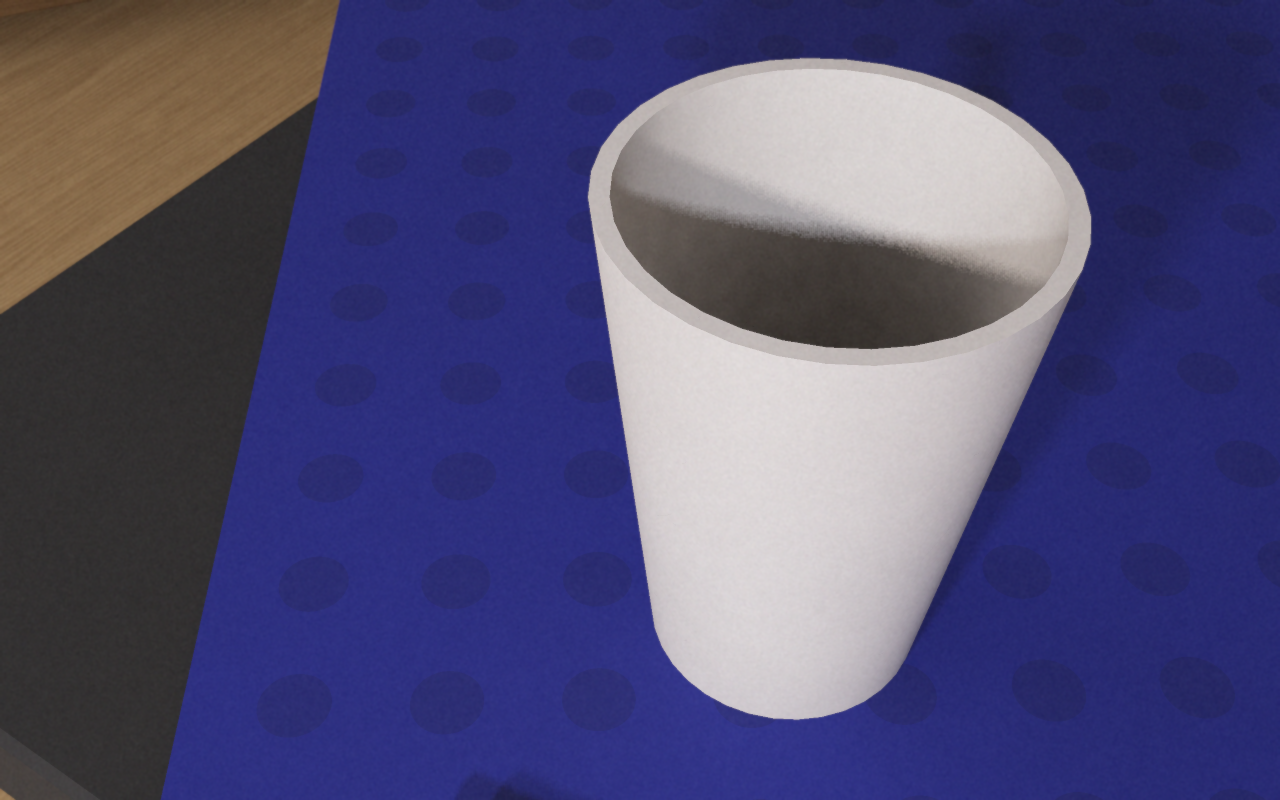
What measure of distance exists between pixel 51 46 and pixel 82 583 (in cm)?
160.0

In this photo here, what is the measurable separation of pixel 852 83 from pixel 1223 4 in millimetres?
254

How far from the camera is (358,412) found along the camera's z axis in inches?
12.06

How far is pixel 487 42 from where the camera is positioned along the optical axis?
40.9 cm

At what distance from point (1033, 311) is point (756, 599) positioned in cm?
6.6

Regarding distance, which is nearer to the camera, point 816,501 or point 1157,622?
point 816,501

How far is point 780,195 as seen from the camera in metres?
0.24

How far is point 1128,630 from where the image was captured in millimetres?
269

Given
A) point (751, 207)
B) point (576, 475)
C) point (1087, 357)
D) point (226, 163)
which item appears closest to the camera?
point (751, 207)

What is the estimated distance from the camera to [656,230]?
22.9 centimetres

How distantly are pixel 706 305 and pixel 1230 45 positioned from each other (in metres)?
0.24

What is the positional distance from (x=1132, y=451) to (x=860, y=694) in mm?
89

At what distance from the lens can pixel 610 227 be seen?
0.20m

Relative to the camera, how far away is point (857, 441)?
19.1cm

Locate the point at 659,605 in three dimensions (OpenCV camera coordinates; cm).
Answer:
(0.3, 3.6, 25.3)

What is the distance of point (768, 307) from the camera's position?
0.833ft

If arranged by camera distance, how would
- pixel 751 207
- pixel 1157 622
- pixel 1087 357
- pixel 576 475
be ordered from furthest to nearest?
pixel 1087 357 → pixel 576 475 → pixel 1157 622 → pixel 751 207

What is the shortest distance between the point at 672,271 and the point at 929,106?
0.05 meters

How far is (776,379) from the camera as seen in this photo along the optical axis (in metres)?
0.18

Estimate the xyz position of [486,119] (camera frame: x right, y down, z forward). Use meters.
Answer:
(-0.040, -0.074, 0.383)

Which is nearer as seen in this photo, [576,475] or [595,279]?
[576,475]

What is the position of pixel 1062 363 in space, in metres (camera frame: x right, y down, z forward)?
(0.093, -0.008, 0.319)

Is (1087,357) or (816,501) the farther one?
(1087,357)
